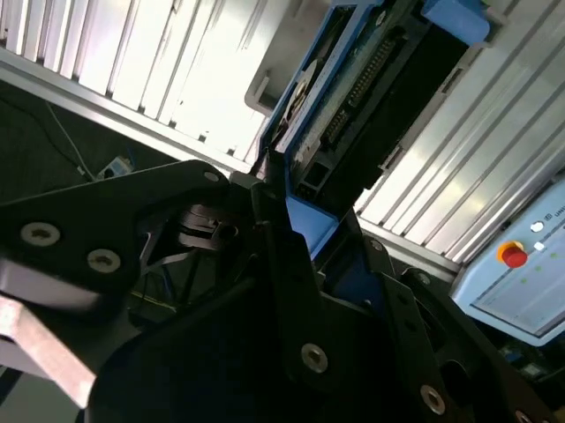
What is the depth value of the point at (x=451, y=169)? (in millimeters) Format: JSON
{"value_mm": 468}
If I'm looking through this camera, how far away is the point at (x=500, y=54)? (in millimeters) Format: JSON
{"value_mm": 397}
How much farther from the viewer is the point at (x=485, y=72) than the point at (x=325, y=379)? (in millimeters) Format: JSON
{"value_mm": 346}
distance from camera to the point at (x=485, y=287)? (in millimeters) Format: JSON
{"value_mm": 526}
does the point at (x=511, y=393) exceed 200 millimeters in distance from the camera
Format: JSON
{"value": false}
What's the length of the vector from the point at (x=325, y=379) to the point at (x=451, y=169)? (in millimeters) Format: JSON
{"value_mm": 471}
From this vantage point, how far off is the point at (x=478, y=233)? (in millimeters) Format: JSON
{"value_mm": 518}
